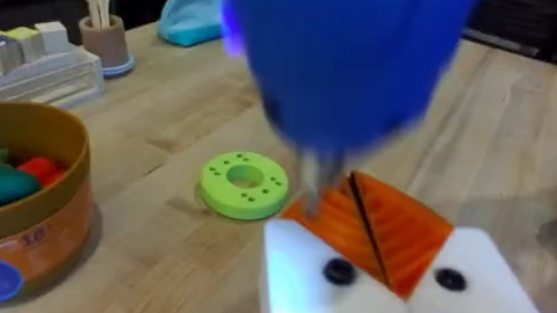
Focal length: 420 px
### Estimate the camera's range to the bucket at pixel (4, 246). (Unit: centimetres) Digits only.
25.1

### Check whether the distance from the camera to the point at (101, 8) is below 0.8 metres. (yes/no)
yes

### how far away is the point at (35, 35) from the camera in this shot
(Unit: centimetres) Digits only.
48.2

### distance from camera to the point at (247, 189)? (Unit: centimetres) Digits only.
40.4

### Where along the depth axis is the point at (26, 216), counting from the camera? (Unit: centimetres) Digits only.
25.0

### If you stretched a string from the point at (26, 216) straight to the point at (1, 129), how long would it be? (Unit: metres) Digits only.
0.127

